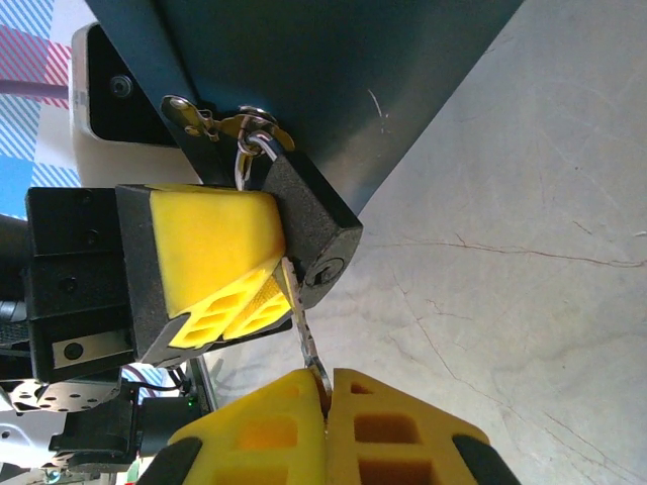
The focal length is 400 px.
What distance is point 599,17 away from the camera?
4.85 inches

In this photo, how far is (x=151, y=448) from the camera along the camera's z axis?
414 millimetres

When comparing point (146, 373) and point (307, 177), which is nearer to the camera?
point (307, 177)

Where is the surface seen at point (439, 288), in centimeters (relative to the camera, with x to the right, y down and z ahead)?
(5.1, 1.9, 16.7)

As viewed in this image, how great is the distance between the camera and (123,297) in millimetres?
146

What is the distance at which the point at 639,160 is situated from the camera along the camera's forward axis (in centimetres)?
10.8

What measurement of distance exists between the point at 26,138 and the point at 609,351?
0.722 meters

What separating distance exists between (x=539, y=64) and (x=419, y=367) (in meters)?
0.125

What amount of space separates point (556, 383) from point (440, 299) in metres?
0.055

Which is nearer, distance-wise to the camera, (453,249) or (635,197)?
(635,197)

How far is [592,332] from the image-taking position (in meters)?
0.111

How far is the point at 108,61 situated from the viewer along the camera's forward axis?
144 mm

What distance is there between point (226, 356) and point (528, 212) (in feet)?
1.159

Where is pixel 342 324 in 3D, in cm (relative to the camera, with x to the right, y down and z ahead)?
(1.3, 4.7, 22.9)

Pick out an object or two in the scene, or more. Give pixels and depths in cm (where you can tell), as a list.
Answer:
- silvery key [307,338]
- round keyhole [325,272]: 9.9 cm
- small black padlock [307,218]: 9.3 cm

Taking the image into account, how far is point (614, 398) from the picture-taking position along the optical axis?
0.343 feet

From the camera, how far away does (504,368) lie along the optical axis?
0.439ft

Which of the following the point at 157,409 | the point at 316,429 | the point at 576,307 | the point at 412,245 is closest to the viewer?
the point at 316,429
